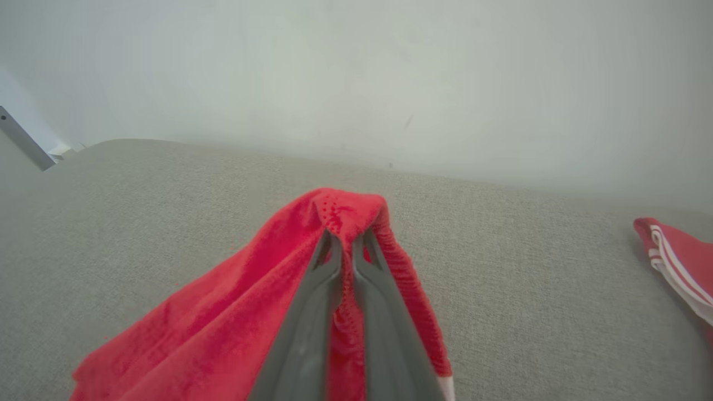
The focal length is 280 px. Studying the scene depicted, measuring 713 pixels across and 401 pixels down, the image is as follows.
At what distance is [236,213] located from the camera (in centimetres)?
29.8

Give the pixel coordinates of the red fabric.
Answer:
[222,329]

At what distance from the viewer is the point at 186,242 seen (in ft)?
0.897

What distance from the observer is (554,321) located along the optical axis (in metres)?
0.177

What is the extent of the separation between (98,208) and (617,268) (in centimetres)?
56.0

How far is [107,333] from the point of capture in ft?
0.691

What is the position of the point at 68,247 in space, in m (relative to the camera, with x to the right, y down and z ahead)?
(-0.329, 0.032, 0.295)

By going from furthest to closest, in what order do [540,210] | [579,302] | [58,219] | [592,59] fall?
[58,219], [592,59], [540,210], [579,302]

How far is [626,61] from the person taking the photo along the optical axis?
0.301m

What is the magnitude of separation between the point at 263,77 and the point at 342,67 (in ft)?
0.485

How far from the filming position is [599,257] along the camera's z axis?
0.210m

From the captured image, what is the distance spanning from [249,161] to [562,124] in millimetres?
442

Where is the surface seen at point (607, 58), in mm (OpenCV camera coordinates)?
(294, -190, 305)

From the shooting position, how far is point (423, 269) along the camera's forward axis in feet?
0.720

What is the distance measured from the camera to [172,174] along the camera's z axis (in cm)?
38.7

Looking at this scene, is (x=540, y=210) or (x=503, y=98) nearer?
(x=540, y=210)

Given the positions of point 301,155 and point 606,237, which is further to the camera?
point 301,155

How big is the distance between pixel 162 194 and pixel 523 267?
413 mm
